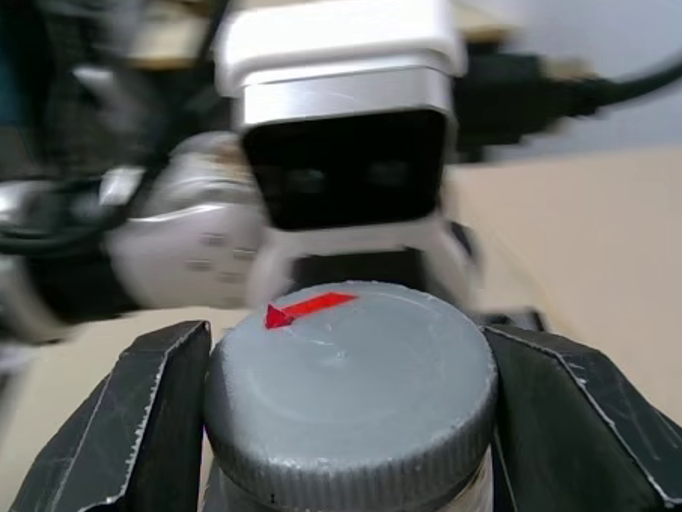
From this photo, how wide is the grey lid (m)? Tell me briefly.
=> The estimated width of the grey lid is 0.043 metres.
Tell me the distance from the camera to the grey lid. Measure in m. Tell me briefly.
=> The grey lid sits 0.086 metres from the camera.
